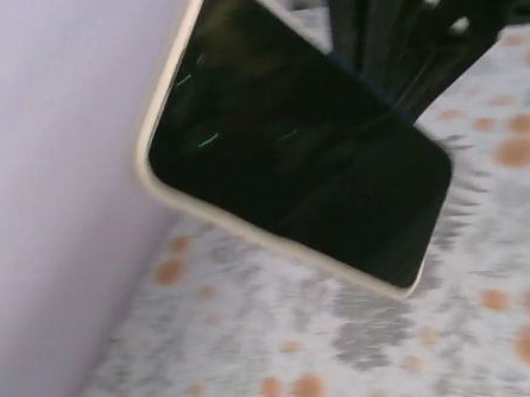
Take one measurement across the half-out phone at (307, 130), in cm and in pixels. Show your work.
True size ≈ 7.4 cm
Endpoints: (262, 244), (337, 59)
Apparent size = sqrt((337 - 262)^2 + (244 - 59)^2) = 200 px
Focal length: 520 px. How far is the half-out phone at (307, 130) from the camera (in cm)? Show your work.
Distance from the camera = focal length * true size / apparent size = 520 * 7.4 / 200 = 19.2 cm
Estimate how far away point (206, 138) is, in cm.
16.3
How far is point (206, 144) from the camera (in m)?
0.164
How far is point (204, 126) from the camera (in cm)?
16.2
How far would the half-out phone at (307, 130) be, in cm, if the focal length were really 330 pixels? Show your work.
Distance from the camera = focal length * true size / apparent size = 330 * 7.4 / 200 = 12.2 cm
